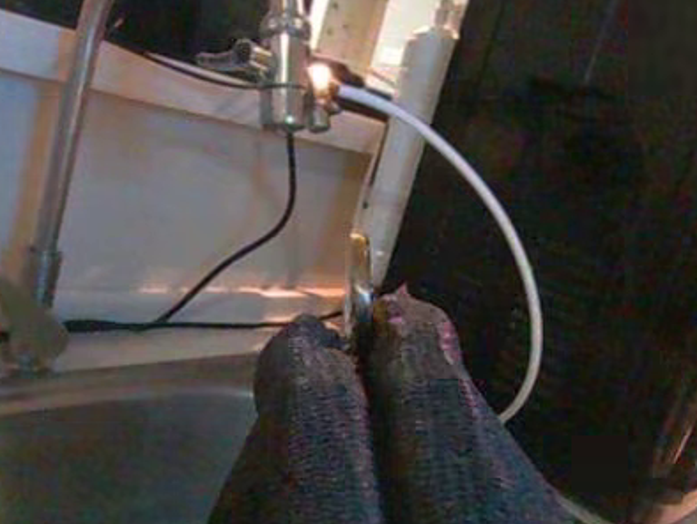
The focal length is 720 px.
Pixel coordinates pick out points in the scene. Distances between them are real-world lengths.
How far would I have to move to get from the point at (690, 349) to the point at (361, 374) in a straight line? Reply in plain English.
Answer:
It's about 48.9 cm.
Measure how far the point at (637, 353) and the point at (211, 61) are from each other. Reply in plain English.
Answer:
It comes to 36.1 cm.
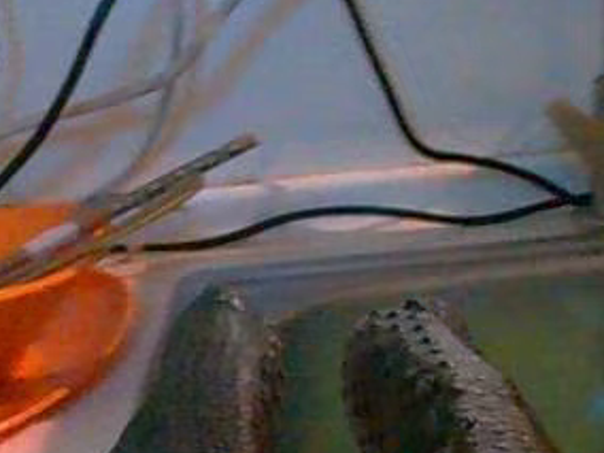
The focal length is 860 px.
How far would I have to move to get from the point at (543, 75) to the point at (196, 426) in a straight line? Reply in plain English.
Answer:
It's about 49.1 cm.
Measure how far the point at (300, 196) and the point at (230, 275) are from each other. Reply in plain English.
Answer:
It comes to 8.6 cm.
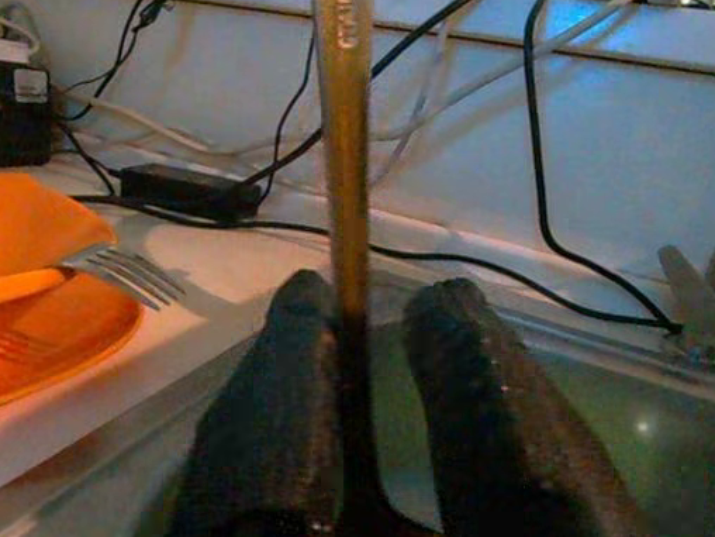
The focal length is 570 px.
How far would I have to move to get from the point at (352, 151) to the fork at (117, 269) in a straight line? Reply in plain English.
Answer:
It's about 18.8 cm.
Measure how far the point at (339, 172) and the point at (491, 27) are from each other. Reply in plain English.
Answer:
It comes to 40.1 cm.
